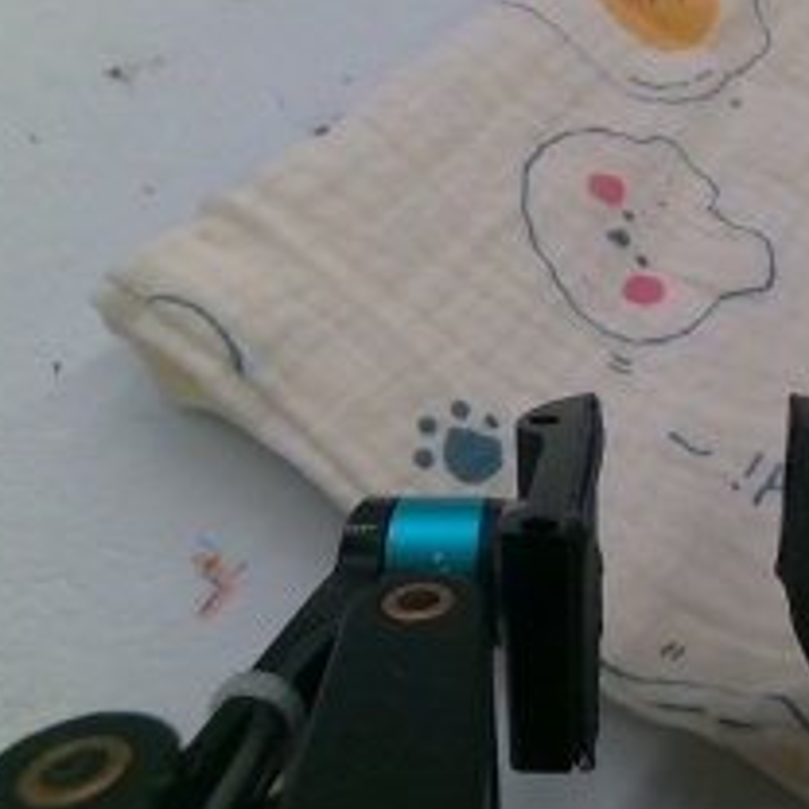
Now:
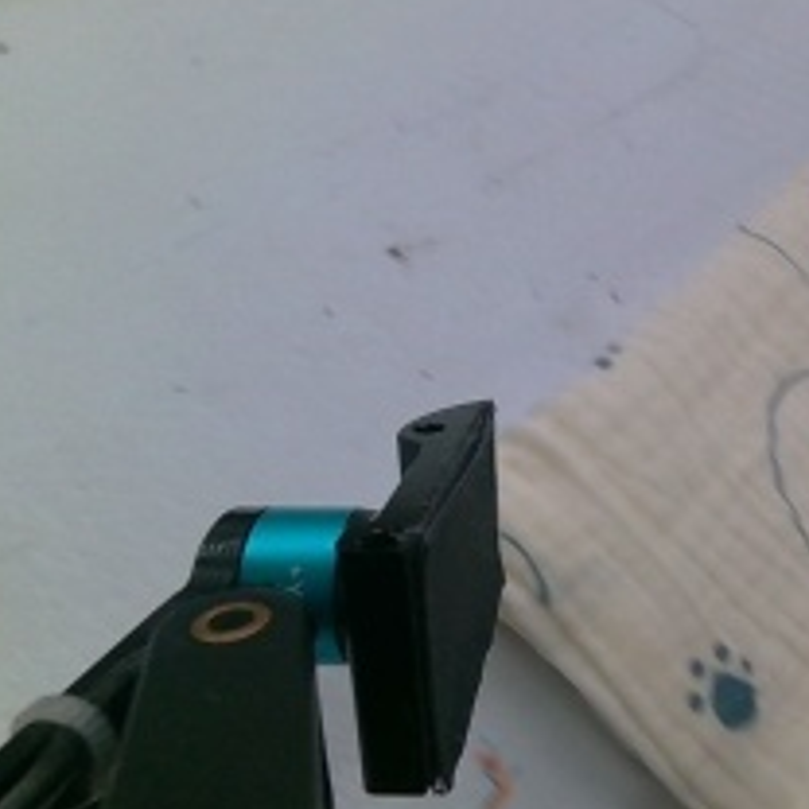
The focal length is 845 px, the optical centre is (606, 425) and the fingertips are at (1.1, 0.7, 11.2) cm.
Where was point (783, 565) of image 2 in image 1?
[538, 321]
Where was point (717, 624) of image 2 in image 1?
[455, 381]
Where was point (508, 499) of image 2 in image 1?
[193, 266]
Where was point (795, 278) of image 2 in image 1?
[554, 40]
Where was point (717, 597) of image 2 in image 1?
[456, 354]
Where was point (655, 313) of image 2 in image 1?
[387, 81]
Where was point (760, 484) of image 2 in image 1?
[509, 242]
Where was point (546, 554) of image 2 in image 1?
[237, 317]
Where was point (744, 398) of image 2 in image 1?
[492, 159]
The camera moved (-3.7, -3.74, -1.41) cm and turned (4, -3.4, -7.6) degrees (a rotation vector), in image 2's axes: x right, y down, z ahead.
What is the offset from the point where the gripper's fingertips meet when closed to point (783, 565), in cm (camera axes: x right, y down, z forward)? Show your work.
Same point in image 1: (538, 321)
Lens distortion: small
Corrected for the turn = (538, 321) rotated by (-4, 3.4, 7.6) degrees = (599, 376)
Parallax in y = 376 - 565 = -189 px
Pixels from centre = 376 - 425 = -49 px
Depth = (focal length * move down - pixels from centre * move ahead) / parallax = (845 * (-3.74) - (-49) * (-1.41)) / (-189) = (-3160.3 - 69.09) / (-189) = -3229.39 / (-189) = 17.1 cm
Right of the camera = (x - centre x) * depth / focal length = (783 - 606) * 17.1 / 845 = 3.6 cm
Down from the camera = (y - centre y) * depth / focal length = (565 - 425) * 17.1 / 845 = 2.8 cm
Offset = (right, down, depth) - fingertips = (3.6, 2.8, 17.1) - (1.1, 0.7, 11.2) = (2.5, 2.1, 5.9) cm
Would closing now pinch that exact spot? no
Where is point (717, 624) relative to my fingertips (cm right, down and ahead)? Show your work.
Same point in image 1: (455, 381)
Lens distortion: small
Corrected for the turn = (455, 381) rotated by (-4, 3.4, 7.6) degrees = (510, 424)
Parallax in x = 510 - 717 = -207 px
Pixels from centre = 510 - 606 = -96 px
Depth = (focal length * move right - pixels from centre * move ahead) / parallax = (845 * (-3.7) - (-96) * (-1.41)) / (-207) = (-3126.5 - 135.36) / (-207) = -3261.86 / (-207) = 15.8 cm
Right of the camera = (x - centre x) * depth / focal length = (717 - 606) * 15.8 / 845 = 2.1 cm
Down from the camera = (y - centre y) * depth / focal length = (624 - 425) * 15.8 / 845 = 3.7 cm
Offset = (right, down, depth) - fingertips = (2.1, 3.7, 15.8) - (1.1, 0.7, 11.2) = (1.0, 3.0, 4.6) cm
Would closing now pinch that exact spot? no
